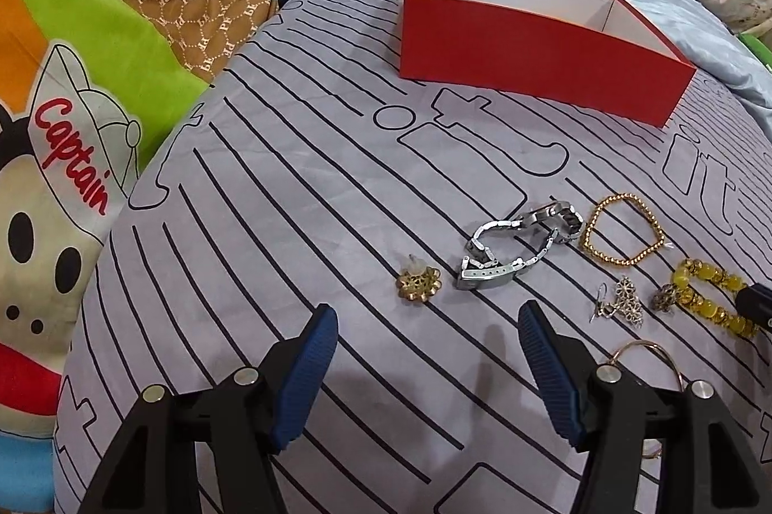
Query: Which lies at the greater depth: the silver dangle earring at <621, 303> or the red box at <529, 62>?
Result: the red box
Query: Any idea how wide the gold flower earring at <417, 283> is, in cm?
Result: 1.9 centimetres
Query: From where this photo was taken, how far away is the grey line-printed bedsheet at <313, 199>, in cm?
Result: 16.4 centimetres
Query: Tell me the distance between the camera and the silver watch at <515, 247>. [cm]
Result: 16.3 centimetres
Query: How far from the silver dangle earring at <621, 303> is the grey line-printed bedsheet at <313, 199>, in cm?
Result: 16.3 centimetres
